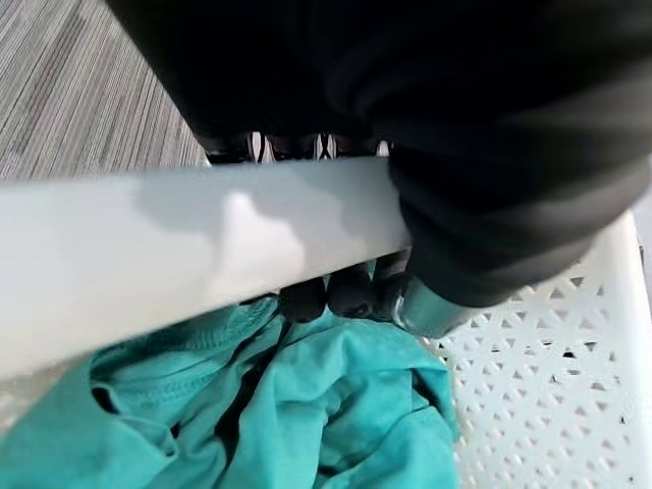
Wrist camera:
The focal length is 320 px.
Is point (605, 211) at less than 7.4 cm from the camera?
A: No
B: Yes
Answer: B
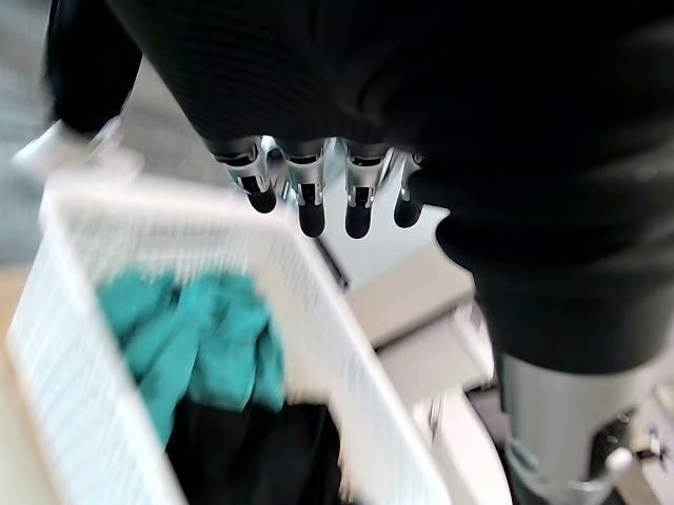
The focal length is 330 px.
Is point (558, 396) at less than 4.9 cm from the camera?
A: Yes
B: No
Answer: B
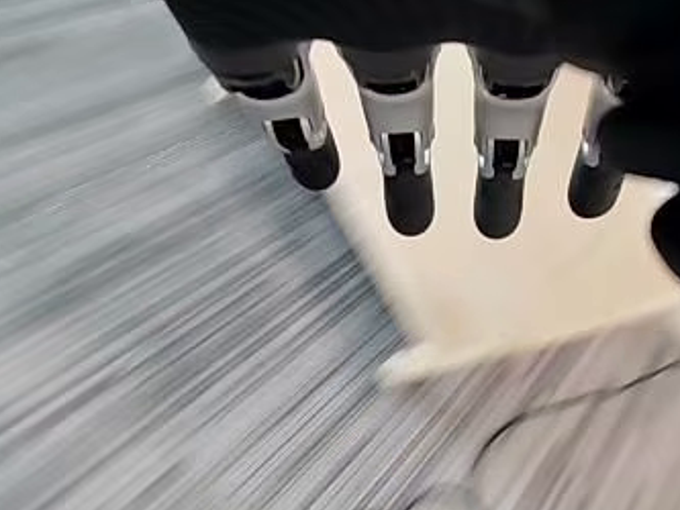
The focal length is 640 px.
Is point (470, 323) at less than 50 cm from the camera?
A: No
B: Yes
Answer: A
